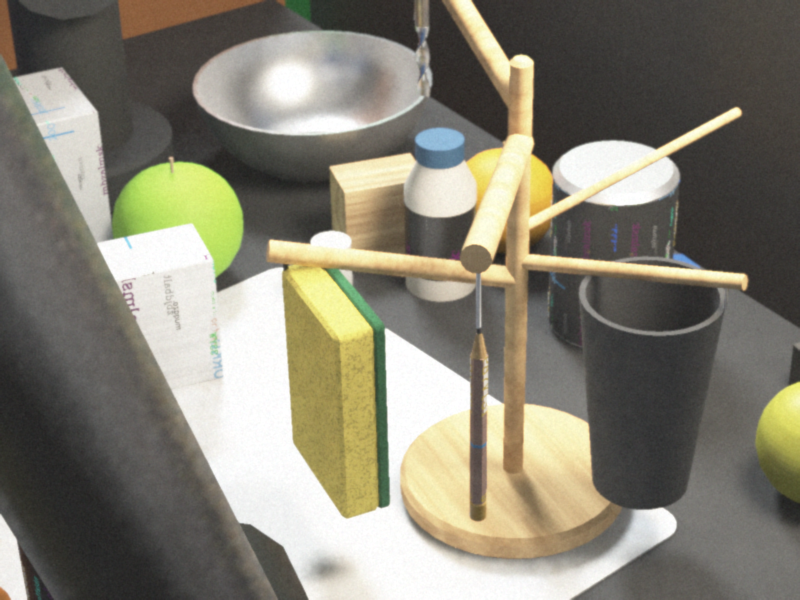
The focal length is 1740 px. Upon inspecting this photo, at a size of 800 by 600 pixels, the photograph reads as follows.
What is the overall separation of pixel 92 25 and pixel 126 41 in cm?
29.5

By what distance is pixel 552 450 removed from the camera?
3.108 feet

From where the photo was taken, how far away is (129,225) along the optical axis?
108.0cm

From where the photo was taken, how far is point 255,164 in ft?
3.962

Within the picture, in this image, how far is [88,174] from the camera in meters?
1.075

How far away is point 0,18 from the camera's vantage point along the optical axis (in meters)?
1.381

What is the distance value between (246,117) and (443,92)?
0.207m

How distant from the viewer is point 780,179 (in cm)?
111.5

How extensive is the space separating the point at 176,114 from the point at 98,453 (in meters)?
0.826

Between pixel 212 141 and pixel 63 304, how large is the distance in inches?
31.41

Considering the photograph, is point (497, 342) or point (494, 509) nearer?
point (494, 509)

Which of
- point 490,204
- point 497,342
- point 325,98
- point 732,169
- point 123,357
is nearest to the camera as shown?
point 123,357

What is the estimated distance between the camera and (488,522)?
89.8cm

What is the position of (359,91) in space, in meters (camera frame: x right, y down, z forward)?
(-0.030, -0.157, 1.307)

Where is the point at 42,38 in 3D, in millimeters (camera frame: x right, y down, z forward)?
(-237, -174, 1154)

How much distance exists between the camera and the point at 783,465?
0.900m

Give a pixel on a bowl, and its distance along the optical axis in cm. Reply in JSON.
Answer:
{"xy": [311, 101], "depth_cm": 131.2}

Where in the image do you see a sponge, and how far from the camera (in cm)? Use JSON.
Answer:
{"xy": [337, 387], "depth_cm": 81.4}

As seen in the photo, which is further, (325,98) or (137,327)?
(325,98)
